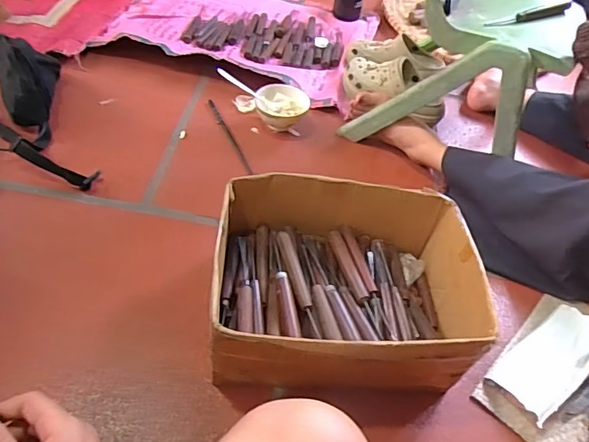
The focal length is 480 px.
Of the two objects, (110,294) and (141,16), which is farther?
(141,16)

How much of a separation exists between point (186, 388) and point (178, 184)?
36.3cm

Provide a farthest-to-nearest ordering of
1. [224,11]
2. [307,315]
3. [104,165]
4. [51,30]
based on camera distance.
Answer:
[224,11] > [51,30] > [104,165] > [307,315]

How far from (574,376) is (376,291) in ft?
0.97

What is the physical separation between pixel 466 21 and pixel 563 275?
19.36 inches

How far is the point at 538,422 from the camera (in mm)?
612

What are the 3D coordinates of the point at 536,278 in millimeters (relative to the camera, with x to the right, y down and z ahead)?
(400, 95, 790)

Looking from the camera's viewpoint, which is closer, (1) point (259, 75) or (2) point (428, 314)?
(2) point (428, 314)

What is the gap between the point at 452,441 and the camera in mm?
614

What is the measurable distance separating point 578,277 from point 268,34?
3.111 ft

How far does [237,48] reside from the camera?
47.31 inches

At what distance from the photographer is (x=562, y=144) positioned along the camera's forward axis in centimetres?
109.6

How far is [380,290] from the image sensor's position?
660mm

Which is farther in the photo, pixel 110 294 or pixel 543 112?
pixel 543 112

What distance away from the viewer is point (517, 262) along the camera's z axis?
2.668 feet

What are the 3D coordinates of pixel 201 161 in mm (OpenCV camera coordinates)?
(-173, -111, 893)

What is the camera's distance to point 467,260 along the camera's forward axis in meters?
0.62

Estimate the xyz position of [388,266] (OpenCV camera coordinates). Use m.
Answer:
(0.140, 0.068, 0.714)

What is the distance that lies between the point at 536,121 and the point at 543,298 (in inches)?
19.75

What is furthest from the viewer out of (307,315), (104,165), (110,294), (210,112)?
(210,112)

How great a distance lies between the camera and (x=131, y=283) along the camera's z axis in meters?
0.81

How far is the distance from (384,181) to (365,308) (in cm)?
35.2

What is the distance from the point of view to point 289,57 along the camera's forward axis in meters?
1.20
